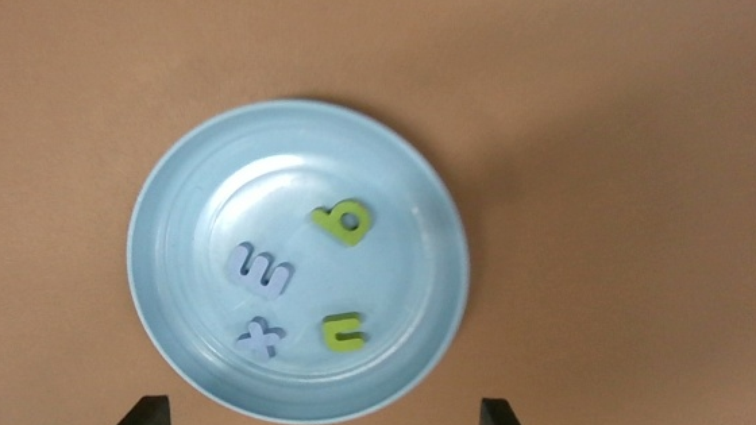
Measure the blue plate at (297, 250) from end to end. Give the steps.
True size ~ 19.8 cm
Edges: (128, 261), (467, 261)
Apparent size = 467 - 128 = 339 px
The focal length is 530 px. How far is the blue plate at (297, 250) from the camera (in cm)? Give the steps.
Depth = focal length * true size / apparent size = 530 * 19.8 / 339 = 31.0 cm
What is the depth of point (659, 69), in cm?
28.9
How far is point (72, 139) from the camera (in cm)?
31.9
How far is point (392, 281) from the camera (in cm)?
32.4
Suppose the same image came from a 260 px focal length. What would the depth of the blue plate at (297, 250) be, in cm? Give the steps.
Depth = focal length * true size / apparent size = 260 * 19.8 / 339 = 15.2 cm
